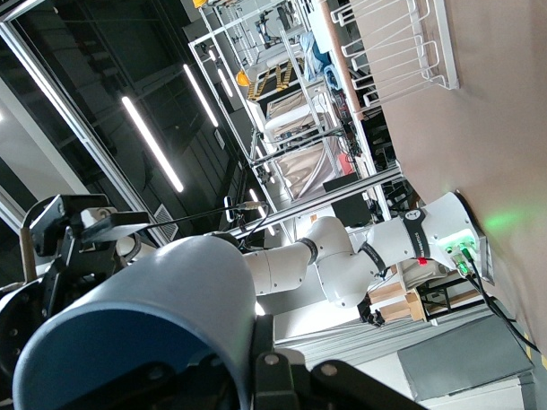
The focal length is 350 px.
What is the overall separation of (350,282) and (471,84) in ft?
1.50

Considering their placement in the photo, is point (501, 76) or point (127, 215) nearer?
point (127, 215)

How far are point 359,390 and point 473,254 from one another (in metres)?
0.84

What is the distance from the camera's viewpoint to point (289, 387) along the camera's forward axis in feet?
0.32

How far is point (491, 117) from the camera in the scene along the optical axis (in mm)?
543

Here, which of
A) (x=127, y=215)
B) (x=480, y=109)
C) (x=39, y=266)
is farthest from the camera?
(x=480, y=109)

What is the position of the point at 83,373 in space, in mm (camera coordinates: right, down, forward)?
(-76, 67, 137)

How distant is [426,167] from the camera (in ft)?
3.42

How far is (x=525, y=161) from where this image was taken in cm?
49.4

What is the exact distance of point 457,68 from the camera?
1.960 feet

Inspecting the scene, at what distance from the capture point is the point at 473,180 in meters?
0.71

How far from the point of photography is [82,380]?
0.14 m

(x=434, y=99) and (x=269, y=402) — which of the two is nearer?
(x=269, y=402)

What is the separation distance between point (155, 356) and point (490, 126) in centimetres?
60.5

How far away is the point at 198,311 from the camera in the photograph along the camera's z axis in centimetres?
11.1

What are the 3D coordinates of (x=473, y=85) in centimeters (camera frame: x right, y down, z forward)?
(33.1, -19.7, 56.6)

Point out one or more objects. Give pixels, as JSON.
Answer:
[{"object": "cup holder", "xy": [398, 41]}]

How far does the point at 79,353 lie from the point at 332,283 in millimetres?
702
